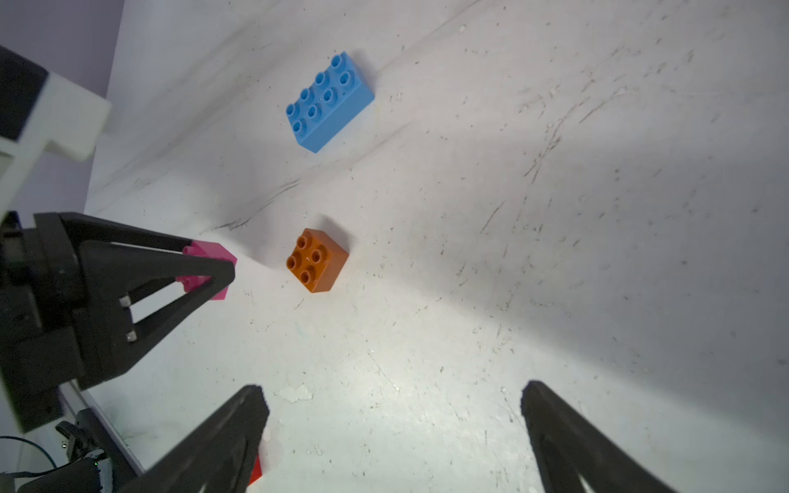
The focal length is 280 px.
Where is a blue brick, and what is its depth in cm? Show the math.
Location: (327, 105)
Edge pixels: (293, 134), (360, 71)
Span in the image = √((360 - 293)² + (134 - 71)²) = 92 px
Actual span ≈ 6.5 cm
Depth = focal length · actual span / span in the image = 280 · 6.5 / 92 = 19.8 cm
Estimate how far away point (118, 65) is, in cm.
43.0
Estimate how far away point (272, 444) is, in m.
0.22
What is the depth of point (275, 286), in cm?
23.5
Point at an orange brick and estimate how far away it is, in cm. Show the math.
Location: (316, 261)
Edge pixels: (294, 249), (338, 274)
Span in the image = √((338 - 294)² + (274 - 249)²) = 51 px
Actual span ≈ 3.6 cm
Depth = focal length · actual span / span in the image = 280 · 3.6 / 51 = 19.8 cm
